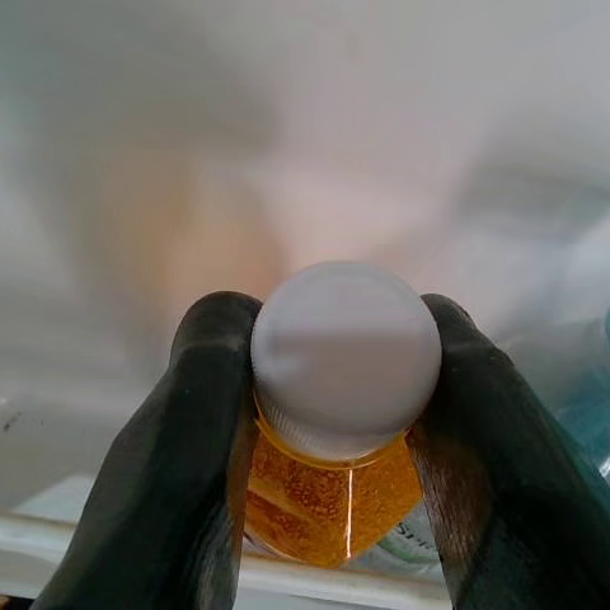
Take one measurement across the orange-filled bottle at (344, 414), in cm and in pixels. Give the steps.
Physical size ≈ 2.3 cm
Endpoints: (259, 412), (416, 417)
Size in pixels = √((416 − 259)² + (417 − 412)²) = 157 px
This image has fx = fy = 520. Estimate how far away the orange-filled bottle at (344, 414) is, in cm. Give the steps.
Depth = focal length × physical size ÷ size in pixels = 520 × 2.3 ÷ 157 = 7.6 cm
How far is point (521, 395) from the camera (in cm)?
6.7
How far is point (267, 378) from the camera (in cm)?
7.4
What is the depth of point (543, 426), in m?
0.064
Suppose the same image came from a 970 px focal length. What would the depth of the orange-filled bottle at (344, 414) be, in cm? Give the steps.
Depth = focal length × physical size ÷ size in pixels = 970 × 2.3 ÷ 157 = 14.2 cm
